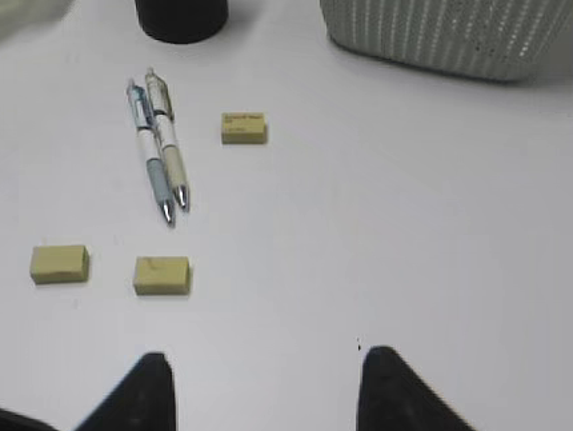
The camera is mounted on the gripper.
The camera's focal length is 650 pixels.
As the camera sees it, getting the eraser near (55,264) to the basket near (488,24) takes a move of 0.28 meters to the right, 0.17 meters up and 0.07 meters forward.
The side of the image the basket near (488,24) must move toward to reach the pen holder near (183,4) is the left.
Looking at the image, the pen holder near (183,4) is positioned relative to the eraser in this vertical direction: up.
